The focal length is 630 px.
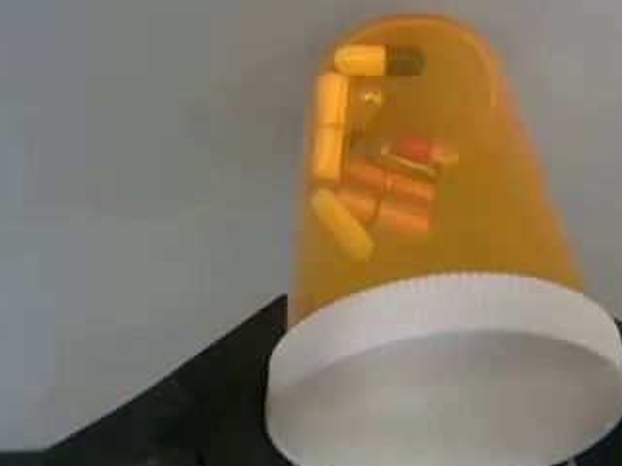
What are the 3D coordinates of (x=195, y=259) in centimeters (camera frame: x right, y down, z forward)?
(-2.5, 0.6, 14.3)

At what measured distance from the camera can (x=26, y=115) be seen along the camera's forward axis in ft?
0.354

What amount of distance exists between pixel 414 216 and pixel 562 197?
0.342 ft

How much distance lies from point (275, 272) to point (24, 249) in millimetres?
54

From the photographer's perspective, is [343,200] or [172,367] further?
[172,367]

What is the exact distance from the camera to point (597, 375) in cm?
7.0

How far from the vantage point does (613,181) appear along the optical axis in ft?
0.545

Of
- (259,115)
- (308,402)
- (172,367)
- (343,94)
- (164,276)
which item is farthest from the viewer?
(172,367)

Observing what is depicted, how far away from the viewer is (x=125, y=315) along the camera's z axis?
0.150 m

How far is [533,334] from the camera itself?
6.3 cm

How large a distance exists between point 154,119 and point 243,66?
0.061ft

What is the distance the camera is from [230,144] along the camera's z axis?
123 mm

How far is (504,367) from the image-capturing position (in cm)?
6.7

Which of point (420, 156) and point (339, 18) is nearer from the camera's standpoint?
point (420, 156)

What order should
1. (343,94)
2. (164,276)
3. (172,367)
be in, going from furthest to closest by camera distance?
1. (172,367)
2. (164,276)
3. (343,94)

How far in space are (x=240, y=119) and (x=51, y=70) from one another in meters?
0.033

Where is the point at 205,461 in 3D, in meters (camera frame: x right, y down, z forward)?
(-0.010, 0.022, 0.062)

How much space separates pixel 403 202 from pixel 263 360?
0.027 m

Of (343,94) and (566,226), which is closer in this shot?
(343,94)

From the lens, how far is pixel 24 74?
4.05 inches

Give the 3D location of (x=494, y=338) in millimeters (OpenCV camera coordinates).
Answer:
(19, 11, 64)

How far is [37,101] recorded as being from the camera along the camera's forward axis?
107mm
